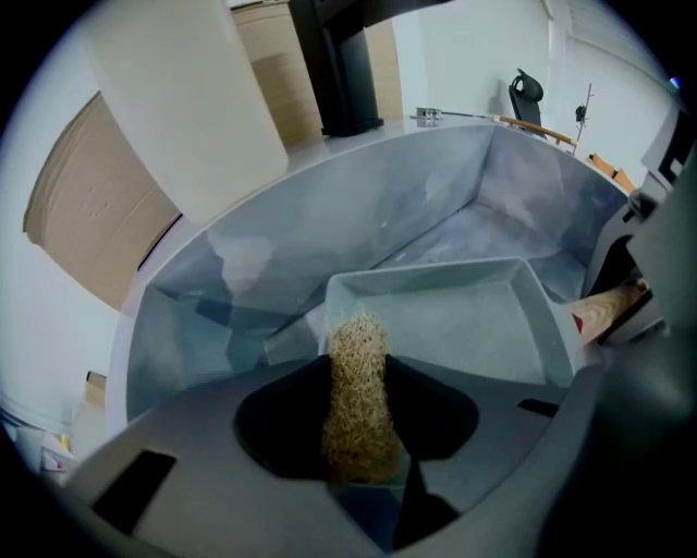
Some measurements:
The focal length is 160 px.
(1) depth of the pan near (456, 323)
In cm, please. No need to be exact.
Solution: 14
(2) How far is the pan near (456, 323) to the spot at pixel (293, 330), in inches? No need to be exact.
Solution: 7
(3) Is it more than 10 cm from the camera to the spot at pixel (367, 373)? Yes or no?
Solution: no
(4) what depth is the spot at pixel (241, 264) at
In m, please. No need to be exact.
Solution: 0.10
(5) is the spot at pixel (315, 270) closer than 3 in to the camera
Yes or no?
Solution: no
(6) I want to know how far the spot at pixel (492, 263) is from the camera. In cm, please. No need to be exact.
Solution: 13
